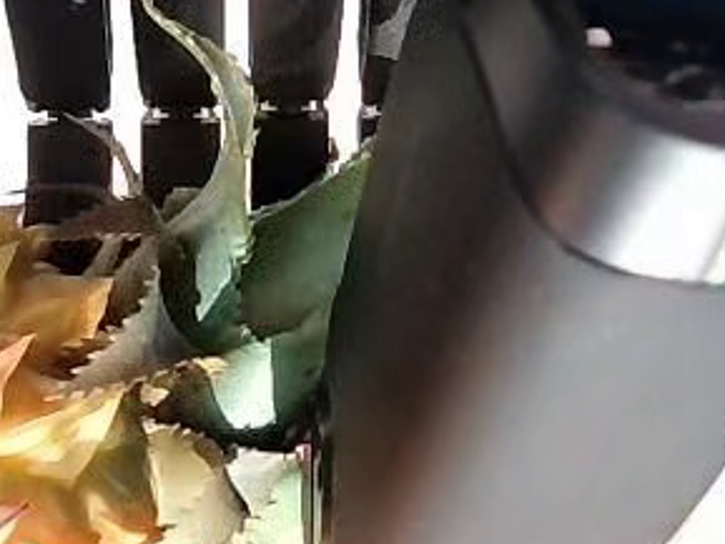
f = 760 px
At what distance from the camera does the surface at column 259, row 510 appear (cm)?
Estimated at 10.2 cm.

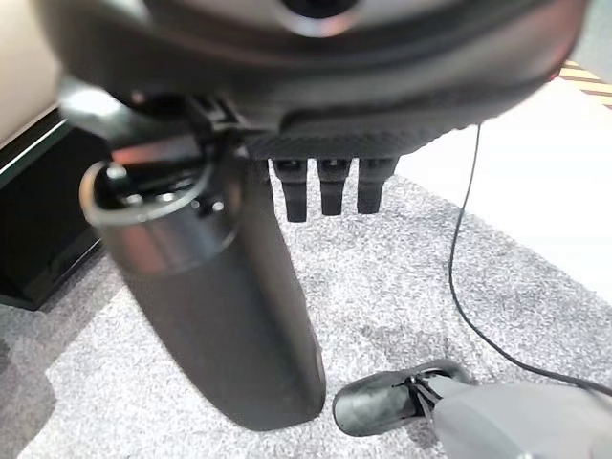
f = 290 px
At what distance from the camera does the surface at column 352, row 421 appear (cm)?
Estimated at 36.8 cm.

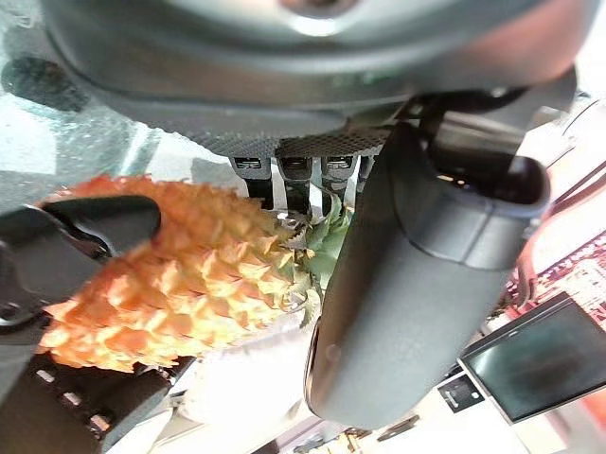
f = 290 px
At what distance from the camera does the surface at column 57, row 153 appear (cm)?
Estimated at 23.4 cm.

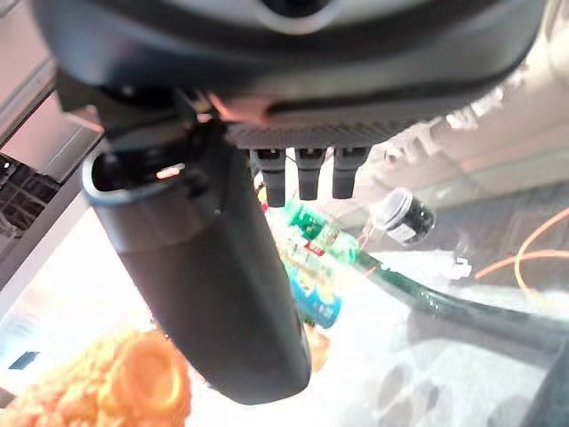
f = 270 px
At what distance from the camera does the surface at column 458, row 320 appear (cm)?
Estimated at 29.0 cm.

